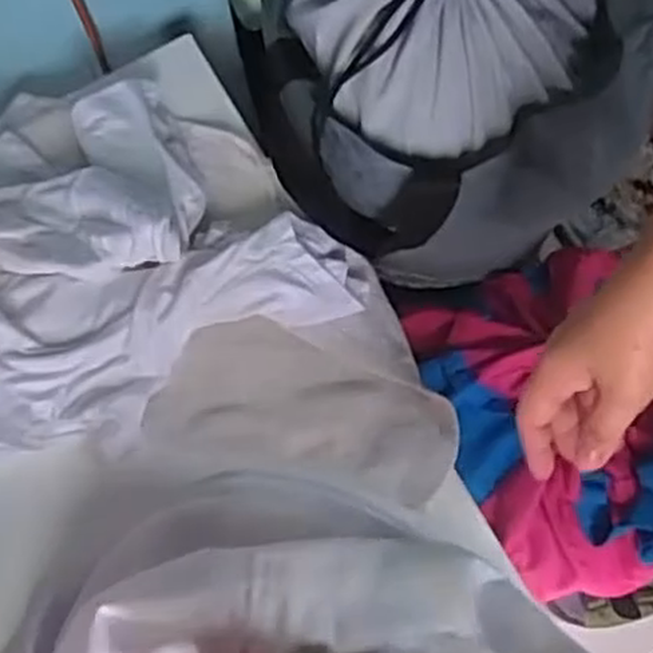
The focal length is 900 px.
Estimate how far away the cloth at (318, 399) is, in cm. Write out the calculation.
Edge pixels: (148, 403), (455, 453)
True size ≈ 25.4 cm
Apparent size = √((455 − 148)² + (453 − 403)²) = 311 px
Depth = focal length × true size ÷ apparent size = 900 × 25.4 ÷ 311 = 73.5 cm
